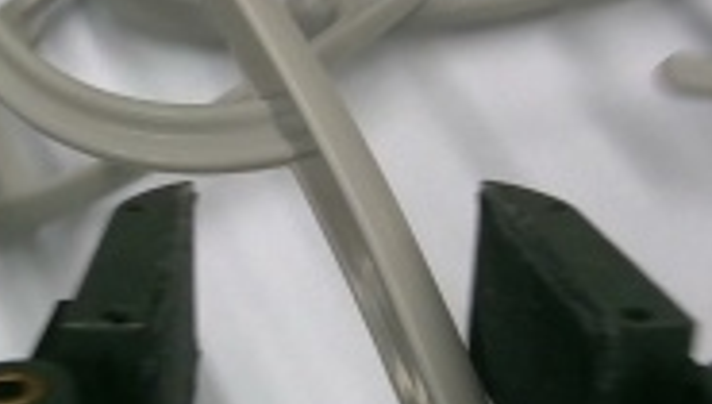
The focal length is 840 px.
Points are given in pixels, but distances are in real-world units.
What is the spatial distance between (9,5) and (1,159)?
52 millimetres

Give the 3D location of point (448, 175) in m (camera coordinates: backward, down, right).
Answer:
(-0.226, -0.007, 0.024)

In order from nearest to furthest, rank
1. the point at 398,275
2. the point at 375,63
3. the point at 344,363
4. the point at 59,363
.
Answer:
the point at 59,363
the point at 398,275
the point at 344,363
the point at 375,63

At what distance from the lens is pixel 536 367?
87 millimetres

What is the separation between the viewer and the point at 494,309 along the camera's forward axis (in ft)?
0.320

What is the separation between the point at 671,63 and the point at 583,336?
0.509 ft

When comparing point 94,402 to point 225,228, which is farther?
point 225,228

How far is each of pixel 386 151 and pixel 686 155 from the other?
0.079 meters

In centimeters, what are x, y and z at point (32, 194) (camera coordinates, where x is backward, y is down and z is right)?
(-19.9, -0.2, -8.0)

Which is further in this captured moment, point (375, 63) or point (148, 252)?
point (375, 63)

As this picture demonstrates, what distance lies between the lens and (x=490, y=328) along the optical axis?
98 mm

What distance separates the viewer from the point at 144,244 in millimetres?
89

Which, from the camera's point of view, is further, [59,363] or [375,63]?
[375,63]

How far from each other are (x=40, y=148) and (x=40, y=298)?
44 millimetres

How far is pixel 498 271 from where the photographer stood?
97mm

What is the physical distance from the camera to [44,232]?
0.686 feet

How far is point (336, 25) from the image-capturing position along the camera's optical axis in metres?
0.224

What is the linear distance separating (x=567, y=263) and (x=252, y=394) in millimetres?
125

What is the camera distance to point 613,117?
0.237m

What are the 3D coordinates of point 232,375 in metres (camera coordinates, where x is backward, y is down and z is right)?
(-0.196, 0.041, -0.030)

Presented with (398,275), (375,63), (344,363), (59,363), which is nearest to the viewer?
(59,363)

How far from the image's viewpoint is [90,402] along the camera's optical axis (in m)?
0.072

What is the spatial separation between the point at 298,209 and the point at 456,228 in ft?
0.134
